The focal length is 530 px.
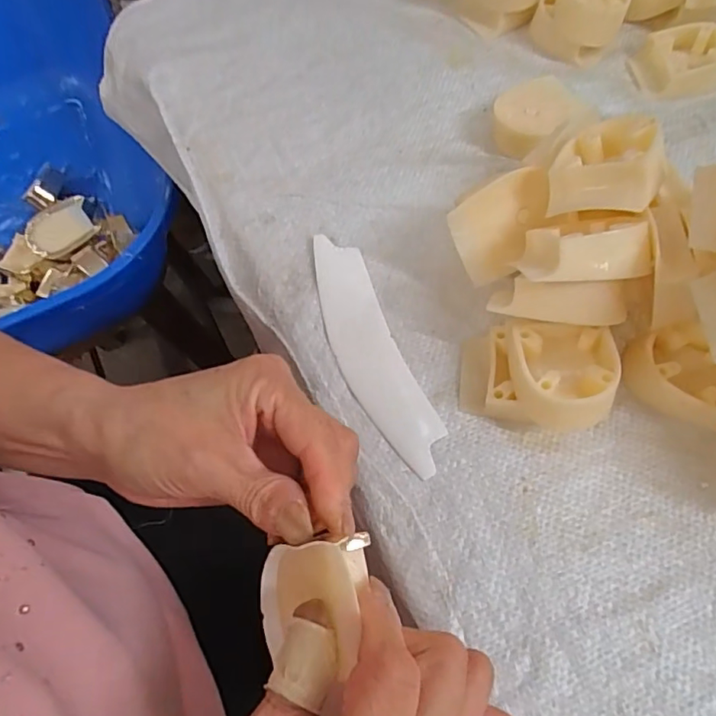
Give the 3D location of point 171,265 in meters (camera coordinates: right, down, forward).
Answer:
(-0.355, -0.177, 1.041)

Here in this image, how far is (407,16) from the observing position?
426mm

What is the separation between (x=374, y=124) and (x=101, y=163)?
529 millimetres

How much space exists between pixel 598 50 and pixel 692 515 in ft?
1.08

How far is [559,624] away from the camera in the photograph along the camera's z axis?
0.23 metres

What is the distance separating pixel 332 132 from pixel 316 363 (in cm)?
17.7

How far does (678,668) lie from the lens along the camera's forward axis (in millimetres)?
219

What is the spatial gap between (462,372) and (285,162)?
0.19 m

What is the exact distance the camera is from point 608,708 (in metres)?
0.22

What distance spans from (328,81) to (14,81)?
63.2cm

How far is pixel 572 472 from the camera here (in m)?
0.26

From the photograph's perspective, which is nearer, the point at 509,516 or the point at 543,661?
the point at 543,661

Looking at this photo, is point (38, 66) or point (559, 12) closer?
point (559, 12)

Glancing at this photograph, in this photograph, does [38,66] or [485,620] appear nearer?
[485,620]

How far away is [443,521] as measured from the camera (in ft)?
0.84

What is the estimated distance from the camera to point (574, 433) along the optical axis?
10.59 inches

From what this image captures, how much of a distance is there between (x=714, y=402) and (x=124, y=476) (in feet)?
0.89

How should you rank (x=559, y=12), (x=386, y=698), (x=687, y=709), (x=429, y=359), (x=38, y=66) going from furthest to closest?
(x=38, y=66), (x=559, y=12), (x=429, y=359), (x=687, y=709), (x=386, y=698)

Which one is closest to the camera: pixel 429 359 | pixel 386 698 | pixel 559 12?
pixel 386 698

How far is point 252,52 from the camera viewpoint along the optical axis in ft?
1.36

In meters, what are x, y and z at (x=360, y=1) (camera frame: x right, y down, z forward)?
(0.003, -0.287, 0.434)

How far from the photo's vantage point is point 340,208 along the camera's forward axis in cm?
33.9

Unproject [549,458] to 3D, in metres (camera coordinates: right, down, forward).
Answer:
(0.098, 0.051, 0.263)
